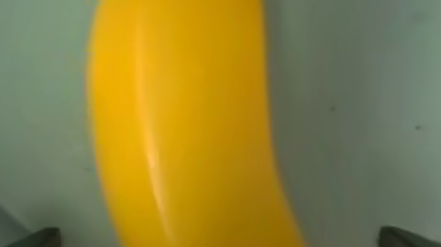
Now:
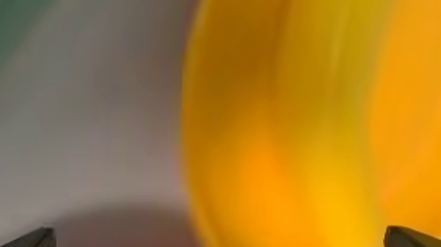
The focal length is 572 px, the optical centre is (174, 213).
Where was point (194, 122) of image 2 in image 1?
out of view
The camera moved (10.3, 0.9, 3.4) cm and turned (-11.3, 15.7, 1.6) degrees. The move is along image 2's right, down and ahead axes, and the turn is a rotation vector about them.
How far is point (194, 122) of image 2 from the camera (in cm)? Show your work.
Same point in image 1: out of view, so can't triangulate
Depth by eye: about 18.5 cm
